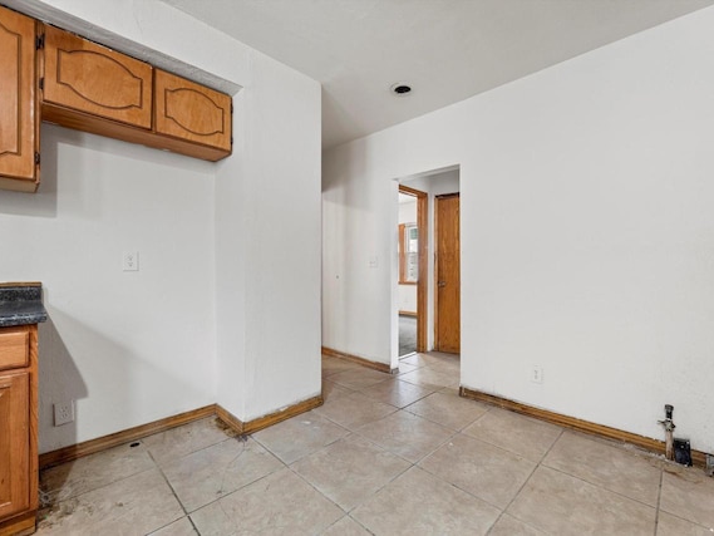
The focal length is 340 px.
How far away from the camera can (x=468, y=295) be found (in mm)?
2848

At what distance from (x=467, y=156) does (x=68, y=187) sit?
2769 millimetres

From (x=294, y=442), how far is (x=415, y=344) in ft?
9.51

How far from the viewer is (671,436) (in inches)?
73.8

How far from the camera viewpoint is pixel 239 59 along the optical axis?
2.25 m

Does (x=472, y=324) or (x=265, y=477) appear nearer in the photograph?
(x=265, y=477)

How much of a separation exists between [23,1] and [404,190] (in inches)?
128

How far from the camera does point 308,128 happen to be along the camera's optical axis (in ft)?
8.55

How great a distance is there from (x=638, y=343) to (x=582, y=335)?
0.98 ft

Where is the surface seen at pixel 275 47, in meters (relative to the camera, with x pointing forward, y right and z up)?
(2.27, -0.53, 1.45)

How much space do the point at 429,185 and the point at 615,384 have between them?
2.96m

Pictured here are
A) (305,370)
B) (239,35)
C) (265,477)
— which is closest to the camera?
(265,477)

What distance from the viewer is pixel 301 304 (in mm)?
2583

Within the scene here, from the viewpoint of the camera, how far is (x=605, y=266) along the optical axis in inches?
84.8

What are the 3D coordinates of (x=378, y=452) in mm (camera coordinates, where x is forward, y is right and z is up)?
(2037, 133, -1109)

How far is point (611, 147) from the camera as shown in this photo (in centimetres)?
213

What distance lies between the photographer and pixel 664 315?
1.94 metres

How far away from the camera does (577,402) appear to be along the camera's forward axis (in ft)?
7.43

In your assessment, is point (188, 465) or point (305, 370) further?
point (305, 370)

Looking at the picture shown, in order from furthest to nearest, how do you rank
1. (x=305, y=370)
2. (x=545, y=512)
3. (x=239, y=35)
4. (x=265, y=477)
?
(x=305, y=370) > (x=239, y=35) > (x=265, y=477) > (x=545, y=512)

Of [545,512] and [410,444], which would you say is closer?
[545,512]

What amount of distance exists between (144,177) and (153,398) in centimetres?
146

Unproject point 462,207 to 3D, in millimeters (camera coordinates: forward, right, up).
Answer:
(2880, 913, 518)
